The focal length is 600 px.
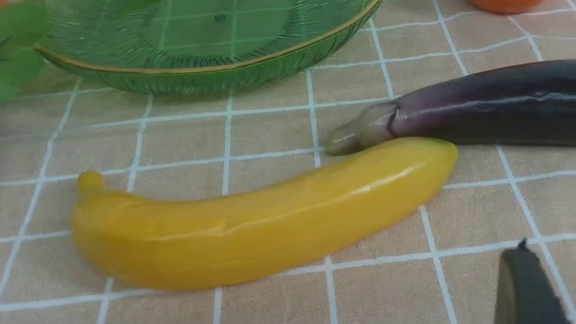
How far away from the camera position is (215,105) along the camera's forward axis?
365 millimetres

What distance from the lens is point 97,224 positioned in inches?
10.39

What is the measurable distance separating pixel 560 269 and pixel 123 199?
18.9 cm

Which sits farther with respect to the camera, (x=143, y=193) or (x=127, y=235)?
(x=143, y=193)

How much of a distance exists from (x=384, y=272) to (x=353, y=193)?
0.123 feet

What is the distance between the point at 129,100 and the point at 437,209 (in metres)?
0.202

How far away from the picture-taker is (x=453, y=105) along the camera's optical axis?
0.296 metres

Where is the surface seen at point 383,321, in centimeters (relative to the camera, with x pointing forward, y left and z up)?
(24.3, -3.9, -6.5)

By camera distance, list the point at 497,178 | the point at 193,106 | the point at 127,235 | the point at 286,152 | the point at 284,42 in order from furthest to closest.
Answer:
the point at 284,42 > the point at 193,106 > the point at 286,152 > the point at 497,178 > the point at 127,235

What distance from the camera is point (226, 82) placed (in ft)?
1.144

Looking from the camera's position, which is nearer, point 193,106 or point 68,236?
point 68,236

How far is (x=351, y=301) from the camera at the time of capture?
253mm

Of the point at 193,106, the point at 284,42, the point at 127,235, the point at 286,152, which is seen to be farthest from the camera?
the point at 284,42

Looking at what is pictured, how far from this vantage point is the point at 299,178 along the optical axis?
26.4 cm

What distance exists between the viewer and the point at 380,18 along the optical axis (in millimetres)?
419

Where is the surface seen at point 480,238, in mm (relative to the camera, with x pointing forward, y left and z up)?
(267, -87, -35)

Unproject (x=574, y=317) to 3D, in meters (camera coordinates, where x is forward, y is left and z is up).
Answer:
(0.232, -0.114, -0.062)

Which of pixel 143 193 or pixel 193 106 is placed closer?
pixel 143 193

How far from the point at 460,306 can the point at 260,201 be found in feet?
0.306

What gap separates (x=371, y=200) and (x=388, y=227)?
0.085ft

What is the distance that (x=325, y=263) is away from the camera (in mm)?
269

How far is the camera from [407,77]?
0.364 m
